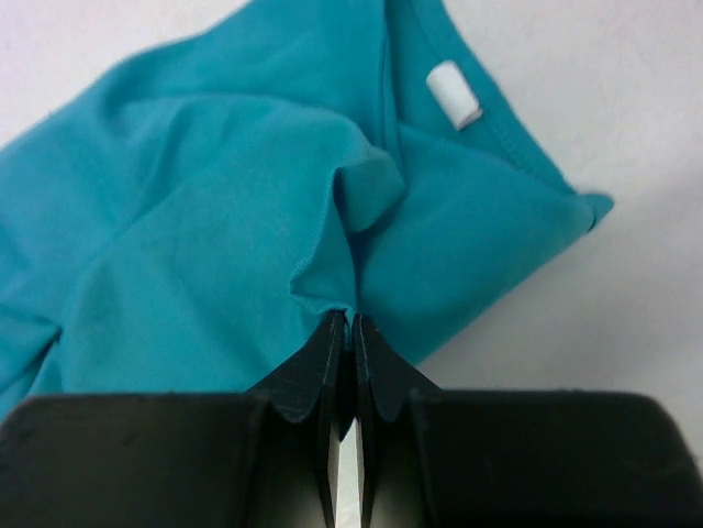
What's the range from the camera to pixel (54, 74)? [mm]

237 mm

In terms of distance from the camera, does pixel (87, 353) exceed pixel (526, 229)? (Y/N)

Y

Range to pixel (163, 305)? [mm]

182 mm

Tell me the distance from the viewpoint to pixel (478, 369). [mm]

173 mm

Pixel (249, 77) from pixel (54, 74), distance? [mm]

125 mm

